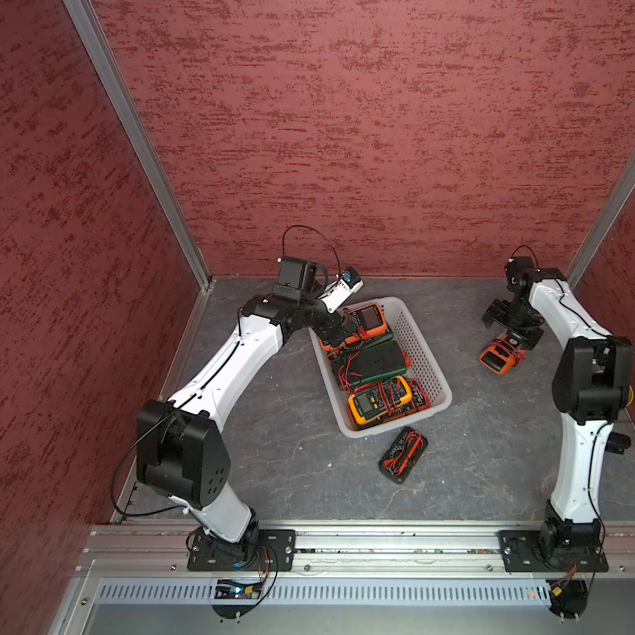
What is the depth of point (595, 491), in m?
0.636
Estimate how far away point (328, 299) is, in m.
0.755
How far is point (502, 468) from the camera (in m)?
0.863
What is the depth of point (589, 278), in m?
1.178
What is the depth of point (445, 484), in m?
0.841
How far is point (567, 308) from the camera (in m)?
0.645
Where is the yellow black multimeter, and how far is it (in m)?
(370, 401), 0.879 m
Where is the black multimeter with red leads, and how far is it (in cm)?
(407, 445), 85.8 cm
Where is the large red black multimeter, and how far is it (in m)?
(406, 396), 0.877 m
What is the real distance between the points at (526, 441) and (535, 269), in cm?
41.5
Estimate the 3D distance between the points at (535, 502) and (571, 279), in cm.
73.0
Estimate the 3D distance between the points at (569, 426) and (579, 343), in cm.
13.9
